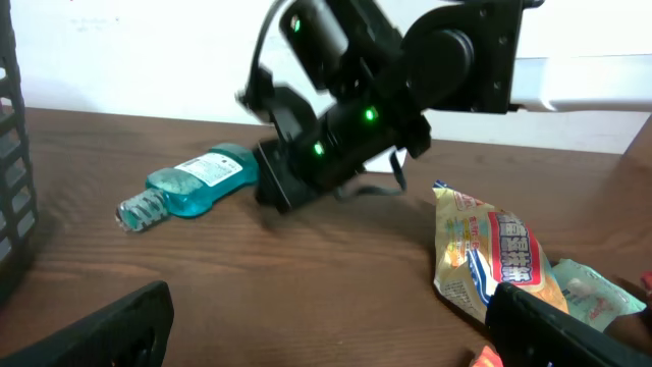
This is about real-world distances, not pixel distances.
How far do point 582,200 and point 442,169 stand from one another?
10.28 inches

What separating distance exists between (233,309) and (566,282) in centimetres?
34.3

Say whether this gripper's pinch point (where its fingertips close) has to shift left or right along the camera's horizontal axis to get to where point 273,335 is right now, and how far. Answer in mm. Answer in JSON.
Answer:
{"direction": "left", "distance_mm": 44}

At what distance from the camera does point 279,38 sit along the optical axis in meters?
0.534

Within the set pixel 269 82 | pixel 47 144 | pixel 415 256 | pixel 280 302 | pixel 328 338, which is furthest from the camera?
pixel 47 144

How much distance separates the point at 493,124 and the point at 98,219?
0.736m

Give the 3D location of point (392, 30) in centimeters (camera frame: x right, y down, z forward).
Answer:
(4.8, -11.5, 24.6)

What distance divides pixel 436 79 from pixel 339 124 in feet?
0.284

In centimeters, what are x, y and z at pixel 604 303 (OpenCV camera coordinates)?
(28.1, 12.1, 33.4)

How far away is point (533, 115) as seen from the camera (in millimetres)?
740

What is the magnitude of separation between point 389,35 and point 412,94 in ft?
0.222

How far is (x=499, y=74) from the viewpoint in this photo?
18.1cm

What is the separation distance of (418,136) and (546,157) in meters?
0.671

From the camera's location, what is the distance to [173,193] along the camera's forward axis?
34.4 centimetres

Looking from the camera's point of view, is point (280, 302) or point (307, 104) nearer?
point (280, 302)

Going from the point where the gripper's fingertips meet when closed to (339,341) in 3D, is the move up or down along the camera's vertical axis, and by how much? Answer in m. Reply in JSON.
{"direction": "down", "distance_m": 0.096}

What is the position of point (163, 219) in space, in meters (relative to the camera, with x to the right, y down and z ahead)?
(-0.178, 0.038, 0.355)

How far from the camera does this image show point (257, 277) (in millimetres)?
313

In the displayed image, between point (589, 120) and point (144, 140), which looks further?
point (589, 120)

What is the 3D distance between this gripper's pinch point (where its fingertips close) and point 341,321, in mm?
213

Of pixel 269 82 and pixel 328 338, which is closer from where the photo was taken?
pixel 328 338

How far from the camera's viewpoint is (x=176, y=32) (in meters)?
0.500

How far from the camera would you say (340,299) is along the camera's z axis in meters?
0.310

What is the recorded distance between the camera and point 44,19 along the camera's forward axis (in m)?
0.458

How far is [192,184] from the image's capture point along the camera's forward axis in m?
0.360

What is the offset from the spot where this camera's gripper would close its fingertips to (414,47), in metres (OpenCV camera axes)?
(0.050, -0.113, 0.095)

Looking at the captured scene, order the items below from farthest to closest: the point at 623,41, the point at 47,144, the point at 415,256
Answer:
the point at 623,41
the point at 47,144
the point at 415,256
